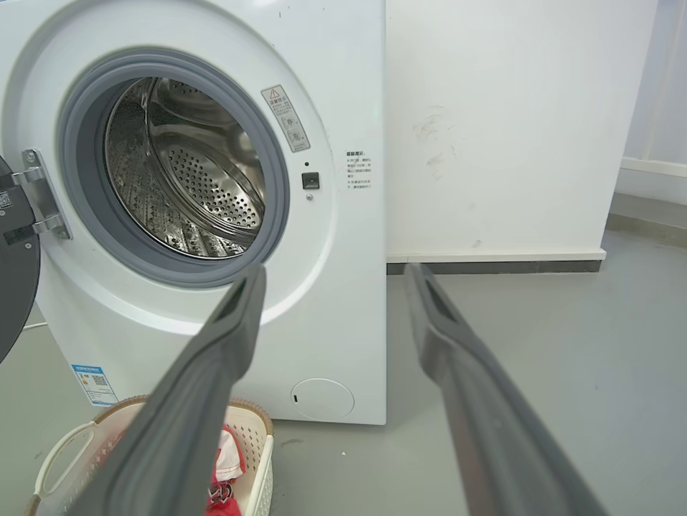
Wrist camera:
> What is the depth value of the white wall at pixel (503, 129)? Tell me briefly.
The white wall at pixel (503, 129) sits about 95.7 centimetres away.
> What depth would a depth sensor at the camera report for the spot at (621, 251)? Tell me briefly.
About 123.4 centimetres from the camera.
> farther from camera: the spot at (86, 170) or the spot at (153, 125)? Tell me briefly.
The spot at (153, 125), it's more distant.
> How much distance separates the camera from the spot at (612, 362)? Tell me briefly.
I'd say 79.4 centimetres.
